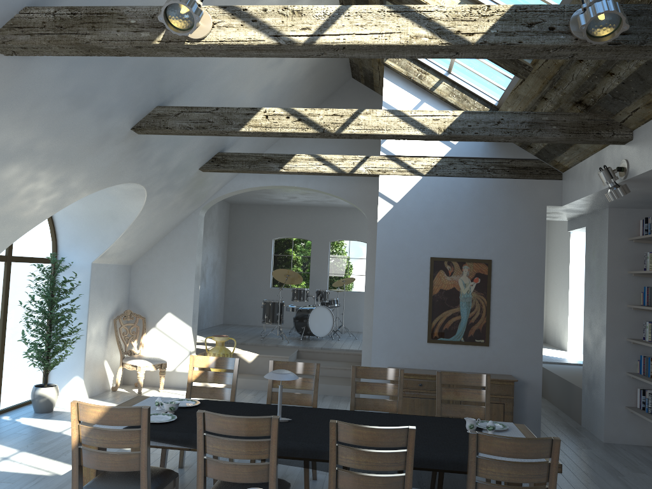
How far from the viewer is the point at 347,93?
8486 millimetres

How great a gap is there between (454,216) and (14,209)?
4.79 meters

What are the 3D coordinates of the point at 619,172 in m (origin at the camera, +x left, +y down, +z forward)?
(-2.67, -0.65, 5.13)

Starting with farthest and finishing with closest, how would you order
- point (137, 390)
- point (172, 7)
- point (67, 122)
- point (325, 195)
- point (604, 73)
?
point (325, 195)
point (137, 390)
point (67, 122)
point (604, 73)
point (172, 7)

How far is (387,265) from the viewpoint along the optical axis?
701 cm

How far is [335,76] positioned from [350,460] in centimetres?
606

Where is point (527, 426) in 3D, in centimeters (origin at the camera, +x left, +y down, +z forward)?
(-240, 216, 672)

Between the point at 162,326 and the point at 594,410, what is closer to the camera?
the point at 594,410

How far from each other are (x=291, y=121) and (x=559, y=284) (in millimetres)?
8843

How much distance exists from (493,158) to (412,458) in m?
4.81

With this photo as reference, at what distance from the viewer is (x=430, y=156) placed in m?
7.08

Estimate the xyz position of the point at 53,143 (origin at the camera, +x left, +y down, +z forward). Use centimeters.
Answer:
(229, -85, 474)

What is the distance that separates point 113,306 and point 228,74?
410 centimetres

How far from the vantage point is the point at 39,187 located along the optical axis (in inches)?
203

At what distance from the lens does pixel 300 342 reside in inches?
423

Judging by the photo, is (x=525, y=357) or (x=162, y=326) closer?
(x=525, y=357)

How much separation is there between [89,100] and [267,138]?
3.74 meters

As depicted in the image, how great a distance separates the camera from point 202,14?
301 centimetres

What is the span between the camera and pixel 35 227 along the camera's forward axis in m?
7.14

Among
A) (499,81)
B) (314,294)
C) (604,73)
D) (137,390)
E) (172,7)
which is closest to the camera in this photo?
(172,7)

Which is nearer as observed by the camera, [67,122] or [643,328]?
[67,122]

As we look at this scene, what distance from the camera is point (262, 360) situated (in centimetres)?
911

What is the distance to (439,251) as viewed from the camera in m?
6.95
